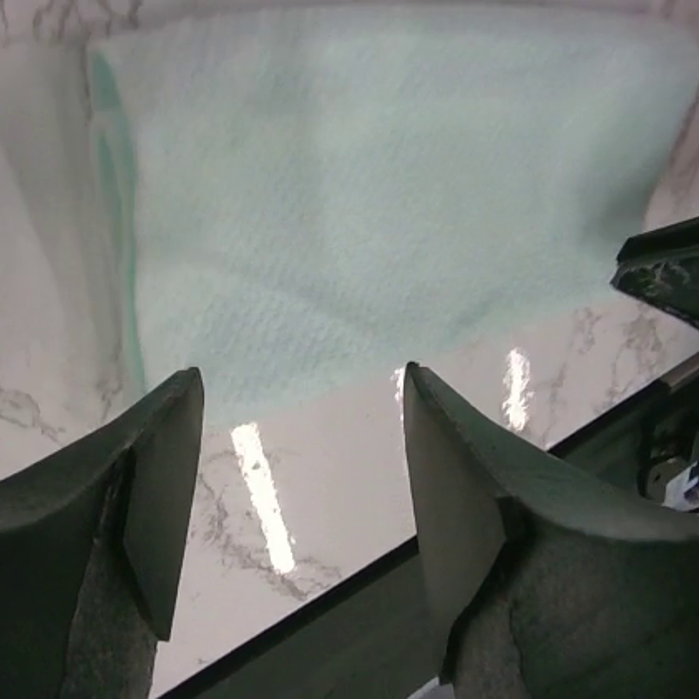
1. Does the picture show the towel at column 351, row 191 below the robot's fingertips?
No.
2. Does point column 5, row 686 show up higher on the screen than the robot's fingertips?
No.
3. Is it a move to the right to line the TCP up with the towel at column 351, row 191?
Yes.
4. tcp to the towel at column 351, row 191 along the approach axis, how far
Close to 10 cm.
